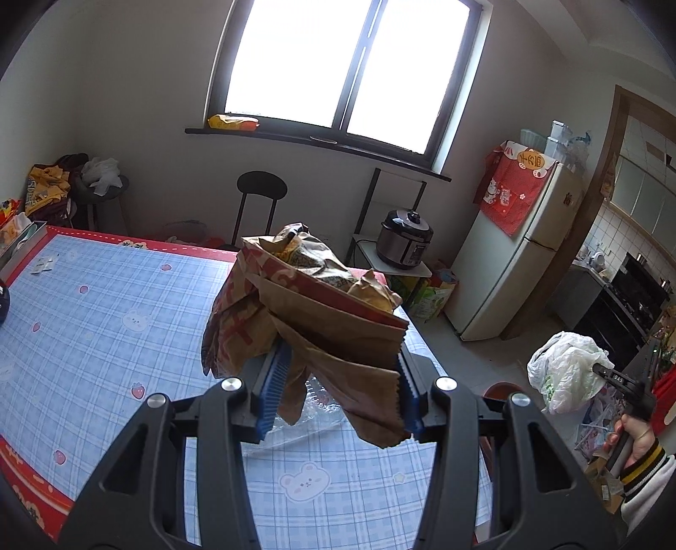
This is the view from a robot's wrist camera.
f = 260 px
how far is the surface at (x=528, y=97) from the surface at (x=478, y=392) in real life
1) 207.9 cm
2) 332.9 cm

1)

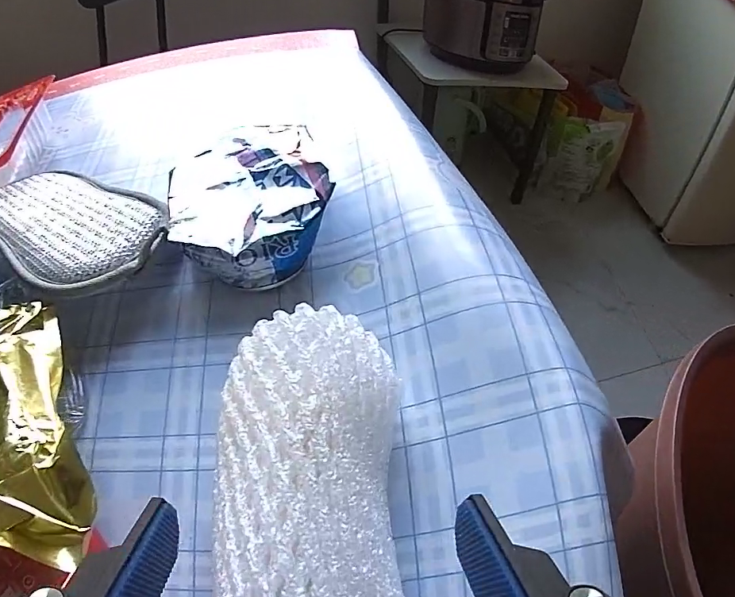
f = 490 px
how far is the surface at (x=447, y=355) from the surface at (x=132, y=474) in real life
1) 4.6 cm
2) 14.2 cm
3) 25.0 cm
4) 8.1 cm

2)

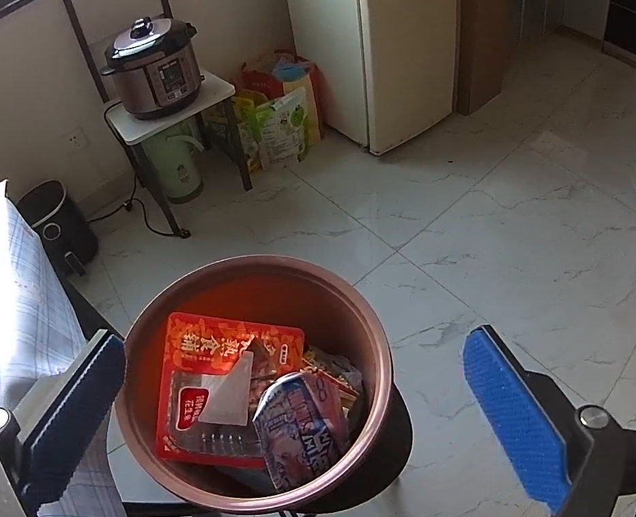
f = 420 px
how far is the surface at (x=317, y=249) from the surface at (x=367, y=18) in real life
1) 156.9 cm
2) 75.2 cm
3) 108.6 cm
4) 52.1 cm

2)

